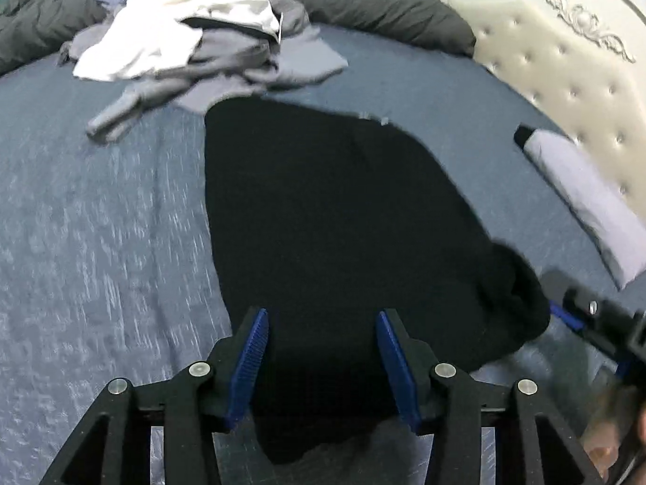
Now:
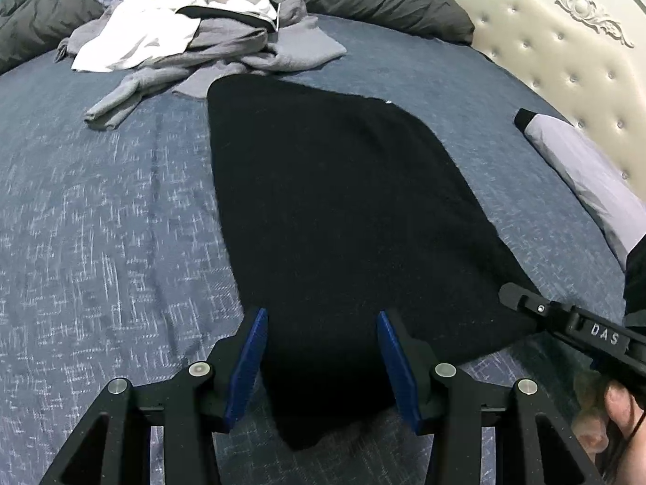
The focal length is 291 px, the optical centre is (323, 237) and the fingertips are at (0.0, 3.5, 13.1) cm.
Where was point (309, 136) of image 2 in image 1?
[310, 160]
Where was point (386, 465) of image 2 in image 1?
[377, 482]
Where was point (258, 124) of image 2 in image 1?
[259, 146]
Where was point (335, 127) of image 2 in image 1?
[336, 150]
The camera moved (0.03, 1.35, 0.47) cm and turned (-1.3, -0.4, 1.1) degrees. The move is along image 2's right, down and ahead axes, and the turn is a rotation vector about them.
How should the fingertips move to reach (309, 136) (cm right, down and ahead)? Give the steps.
Same point in image 1: (310, 160)
Lens distortion: too large to triangulate
Depth ≈ 22.6 cm
Right of the camera ≈ -1.1 cm
Down from the camera ≈ -8.1 cm
From the fingertips = (right, down, depth) − fingertips = (-1.1, -8.1, 22.6) − (0.0, 3.5, 13.1) = (-1.1, -11.6, 9.5) cm
Between the fingers? no
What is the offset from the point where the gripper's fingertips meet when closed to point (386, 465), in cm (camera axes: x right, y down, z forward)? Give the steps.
Same point in image 1: (377, 482)
Lens distortion: too large to triangulate
Depth ≈ 11.9 cm
Right of the camera ≈ 3.4 cm
Down from the camera ≈ 12.4 cm
From the fingertips = (right, down, depth) − fingertips = (3.4, 12.4, 11.9) − (0.0, 3.5, 13.1) = (3.4, 8.9, -1.2) cm
Between the fingers? no
